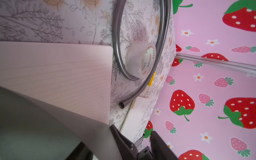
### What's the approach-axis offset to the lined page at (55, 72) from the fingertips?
approx. 6.2cm

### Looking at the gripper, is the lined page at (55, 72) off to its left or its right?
left

